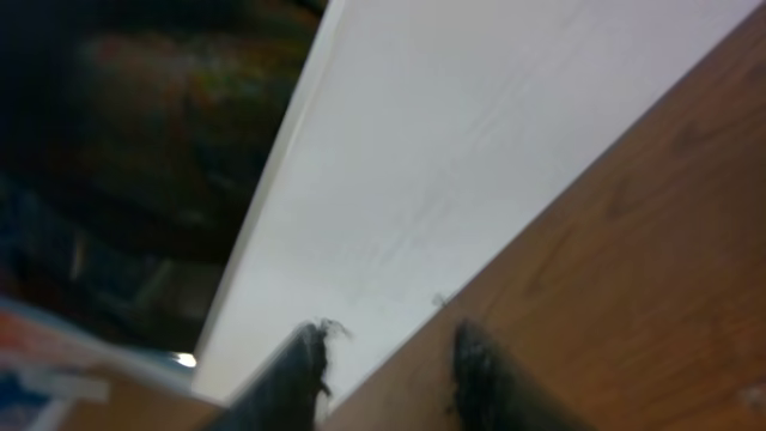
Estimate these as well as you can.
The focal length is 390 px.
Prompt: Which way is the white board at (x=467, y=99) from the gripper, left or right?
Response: right

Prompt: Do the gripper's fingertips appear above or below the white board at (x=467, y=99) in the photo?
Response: below

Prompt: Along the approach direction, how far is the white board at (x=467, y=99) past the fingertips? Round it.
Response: 16 in

